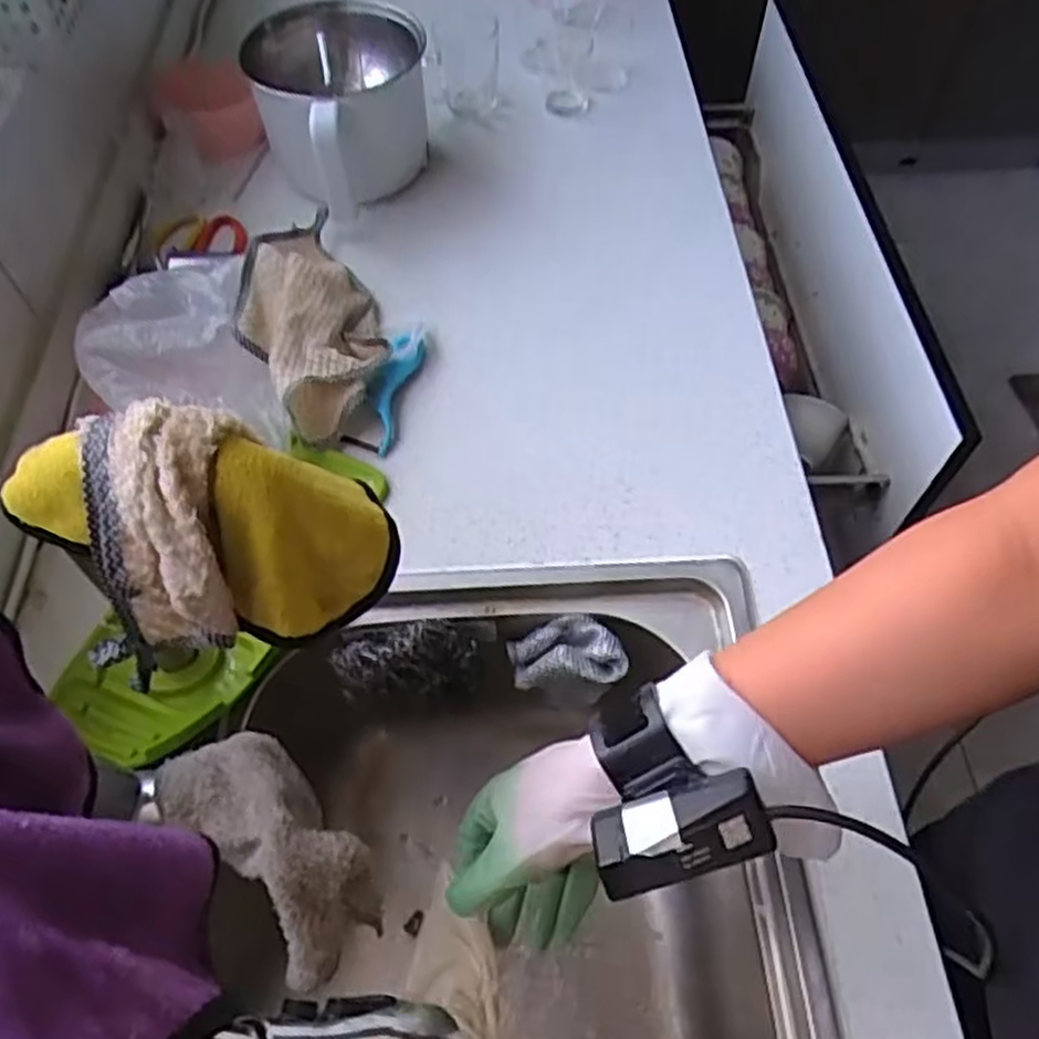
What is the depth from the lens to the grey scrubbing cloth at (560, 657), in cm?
57.8
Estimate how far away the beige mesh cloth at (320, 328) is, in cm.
68.0
